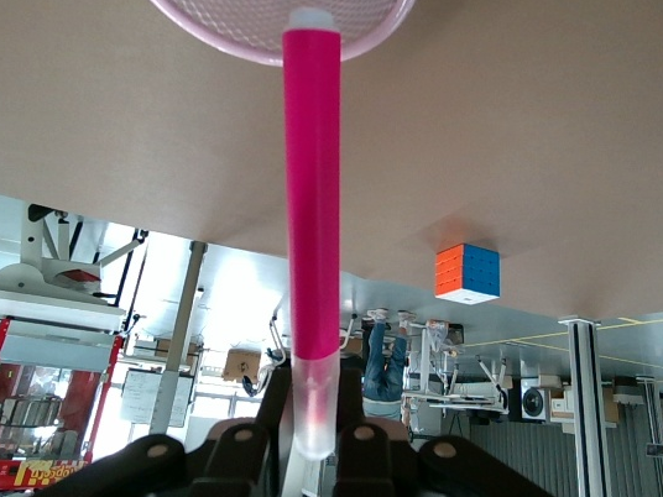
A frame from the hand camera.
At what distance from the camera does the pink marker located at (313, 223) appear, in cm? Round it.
12cm
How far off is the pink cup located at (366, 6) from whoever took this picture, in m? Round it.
0.16m
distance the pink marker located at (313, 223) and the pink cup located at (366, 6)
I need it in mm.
87mm
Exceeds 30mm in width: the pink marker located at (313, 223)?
No
